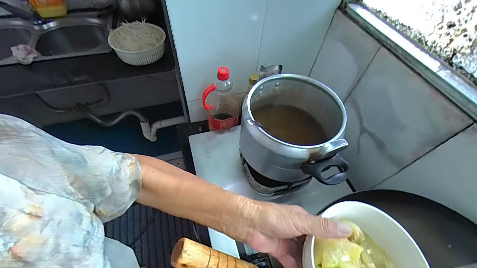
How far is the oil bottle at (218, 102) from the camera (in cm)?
70.6
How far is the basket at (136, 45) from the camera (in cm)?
88.6
